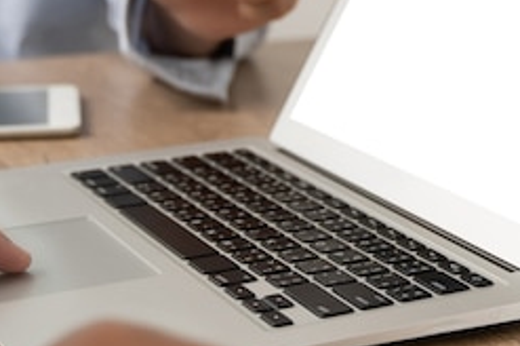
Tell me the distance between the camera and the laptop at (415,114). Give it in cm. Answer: 90.5
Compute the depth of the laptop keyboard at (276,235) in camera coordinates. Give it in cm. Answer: 84.8
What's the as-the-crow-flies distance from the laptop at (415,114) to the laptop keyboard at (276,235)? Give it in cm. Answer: 9.9
